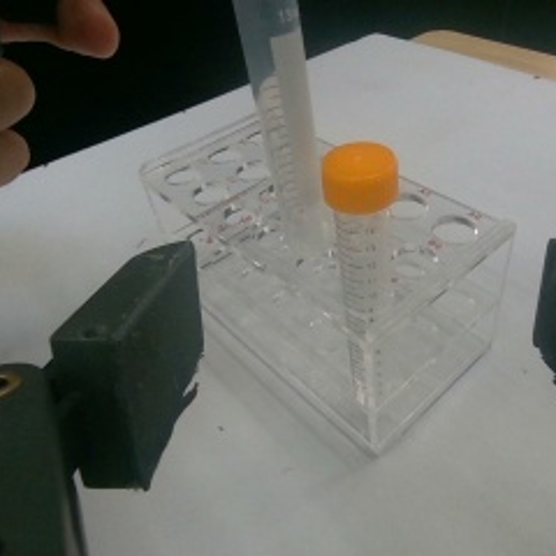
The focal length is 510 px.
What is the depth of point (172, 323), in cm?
8.6
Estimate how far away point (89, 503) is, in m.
0.20
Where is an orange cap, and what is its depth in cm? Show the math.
Pixel: (360, 163)
Edges: (323, 178), (397, 178)
Size in the image = 397 - 323 = 74 px
True size: about 1.9 cm
Depth = focal length * true size / size in the image = 510 * 1.9 / 74 = 13.1 cm
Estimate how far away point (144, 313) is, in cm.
7.7
